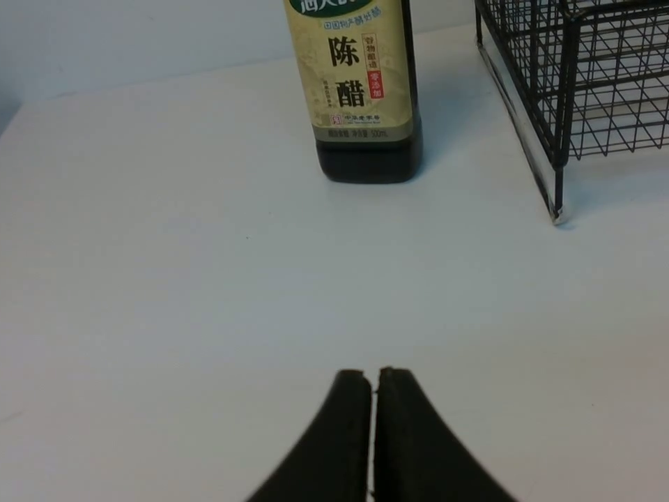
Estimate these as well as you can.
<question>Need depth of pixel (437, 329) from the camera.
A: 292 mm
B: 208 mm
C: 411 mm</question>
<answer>A: 292 mm</answer>
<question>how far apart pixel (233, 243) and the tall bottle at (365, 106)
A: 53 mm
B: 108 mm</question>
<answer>B: 108 mm</answer>
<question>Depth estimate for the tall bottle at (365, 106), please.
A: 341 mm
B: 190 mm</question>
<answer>A: 341 mm</answer>
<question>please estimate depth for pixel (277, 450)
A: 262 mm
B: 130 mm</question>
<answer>A: 262 mm</answer>
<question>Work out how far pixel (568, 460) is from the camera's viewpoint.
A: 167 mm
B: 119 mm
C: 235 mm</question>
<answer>C: 235 mm</answer>
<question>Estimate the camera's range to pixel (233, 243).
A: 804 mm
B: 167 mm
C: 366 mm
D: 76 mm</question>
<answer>C: 366 mm</answer>
